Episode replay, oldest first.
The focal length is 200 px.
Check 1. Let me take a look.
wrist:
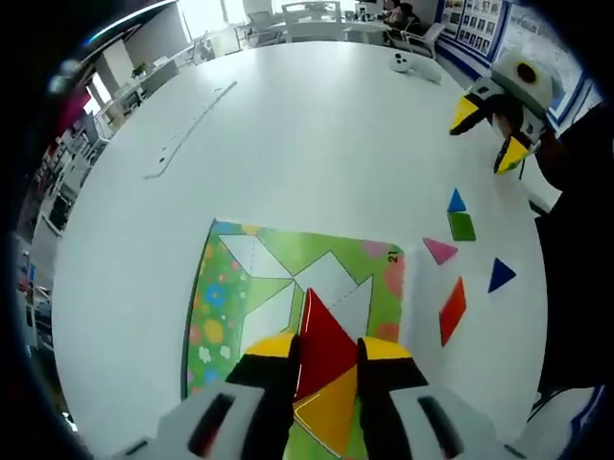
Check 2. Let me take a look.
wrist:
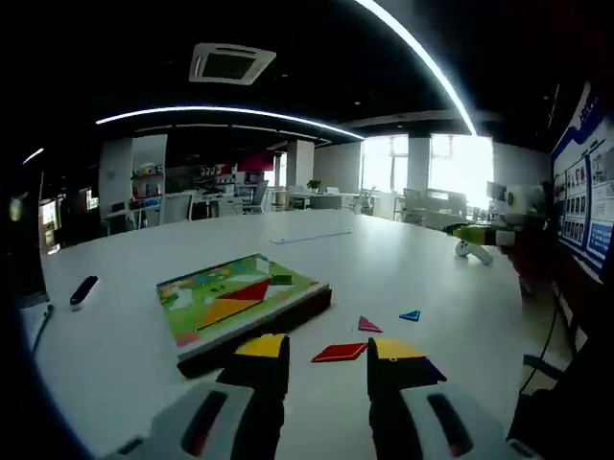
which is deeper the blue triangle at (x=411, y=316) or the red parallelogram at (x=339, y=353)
The blue triangle
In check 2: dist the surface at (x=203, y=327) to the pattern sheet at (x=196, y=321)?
1.8 cm
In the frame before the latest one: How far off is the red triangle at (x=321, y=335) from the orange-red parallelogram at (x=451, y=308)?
12.2 cm
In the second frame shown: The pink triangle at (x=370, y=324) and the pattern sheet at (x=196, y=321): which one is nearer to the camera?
The pattern sheet
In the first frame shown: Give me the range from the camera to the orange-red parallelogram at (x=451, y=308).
15.0 cm
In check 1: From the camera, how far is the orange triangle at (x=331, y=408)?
10.2 cm
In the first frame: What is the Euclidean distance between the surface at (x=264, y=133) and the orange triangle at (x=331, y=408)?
30.1 cm
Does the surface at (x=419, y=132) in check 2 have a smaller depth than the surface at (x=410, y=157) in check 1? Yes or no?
No
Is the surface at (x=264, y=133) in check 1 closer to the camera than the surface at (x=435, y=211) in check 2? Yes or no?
Yes
